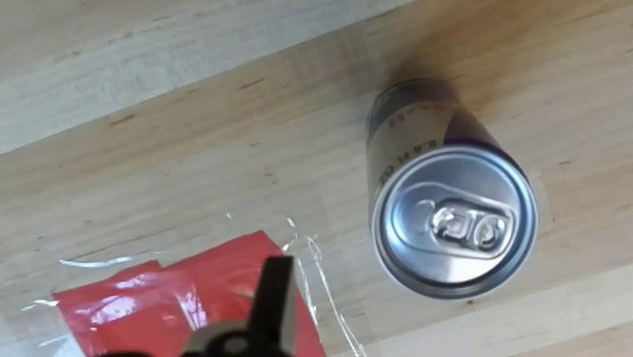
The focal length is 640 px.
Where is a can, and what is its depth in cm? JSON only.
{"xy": [456, 222], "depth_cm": 20.0}
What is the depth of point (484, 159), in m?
0.19
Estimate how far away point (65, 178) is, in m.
0.34
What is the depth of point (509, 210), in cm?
20.0
